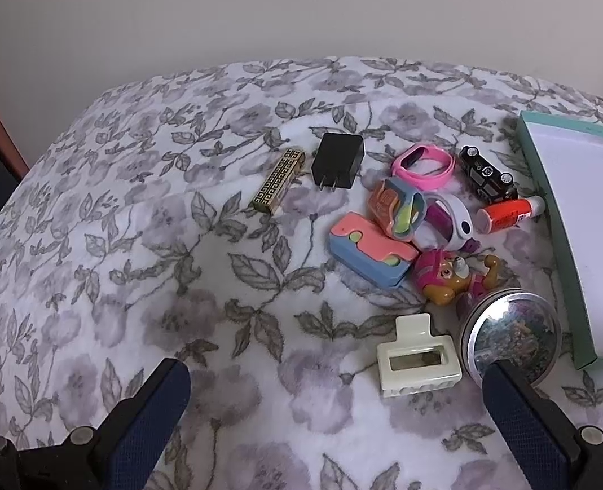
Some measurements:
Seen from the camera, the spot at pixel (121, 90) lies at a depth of 0.646 m.
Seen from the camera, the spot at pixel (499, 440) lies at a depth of 0.173 m.
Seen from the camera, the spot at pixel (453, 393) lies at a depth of 0.200 m.
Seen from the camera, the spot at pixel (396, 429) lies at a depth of 0.195 m.
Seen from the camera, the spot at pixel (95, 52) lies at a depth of 0.633 m.
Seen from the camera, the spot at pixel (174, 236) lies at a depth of 0.333 m.
